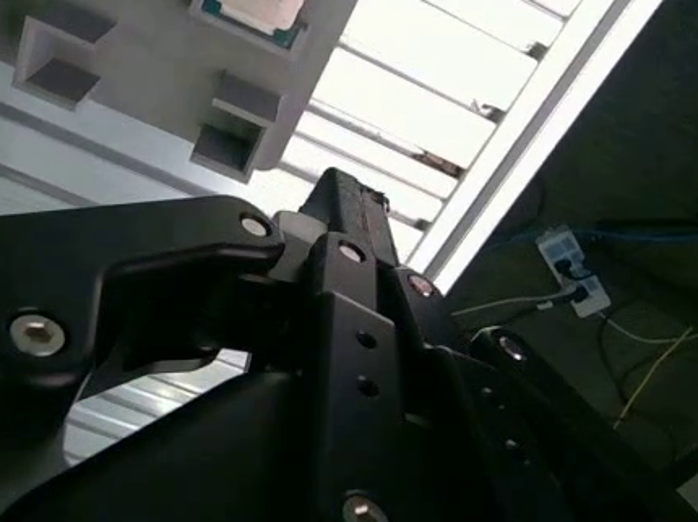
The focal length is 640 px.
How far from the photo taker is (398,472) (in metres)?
0.072

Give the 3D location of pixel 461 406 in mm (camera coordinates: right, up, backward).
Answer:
(15, -20, -91)

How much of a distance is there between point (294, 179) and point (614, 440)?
0.960ft

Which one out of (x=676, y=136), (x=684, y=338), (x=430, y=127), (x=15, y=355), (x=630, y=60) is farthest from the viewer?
(x=684, y=338)

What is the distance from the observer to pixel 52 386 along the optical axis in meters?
0.066

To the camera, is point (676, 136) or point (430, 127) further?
point (676, 136)

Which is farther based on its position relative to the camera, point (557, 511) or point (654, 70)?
point (654, 70)

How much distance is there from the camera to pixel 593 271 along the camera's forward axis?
4.481ft

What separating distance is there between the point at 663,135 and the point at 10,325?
1.330 metres

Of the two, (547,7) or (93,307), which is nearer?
(93,307)

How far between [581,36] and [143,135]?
244 mm

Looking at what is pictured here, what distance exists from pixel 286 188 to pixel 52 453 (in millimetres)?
319

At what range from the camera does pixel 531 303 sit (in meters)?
1.445

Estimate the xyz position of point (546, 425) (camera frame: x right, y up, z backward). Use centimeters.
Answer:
(3.1, -2.6, -10.6)

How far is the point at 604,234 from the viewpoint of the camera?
4.255 feet

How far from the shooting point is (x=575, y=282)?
4.523 feet

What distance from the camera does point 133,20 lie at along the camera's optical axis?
0.319 m

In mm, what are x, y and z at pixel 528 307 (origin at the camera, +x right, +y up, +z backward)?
(393, -101, -1451)

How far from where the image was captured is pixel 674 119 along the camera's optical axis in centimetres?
120.5

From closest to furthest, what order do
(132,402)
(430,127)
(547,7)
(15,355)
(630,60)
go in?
(15,355) < (547,7) < (430,127) < (132,402) < (630,60)

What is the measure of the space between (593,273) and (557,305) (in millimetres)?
128

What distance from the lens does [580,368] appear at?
1.572m

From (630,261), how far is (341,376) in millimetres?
1408
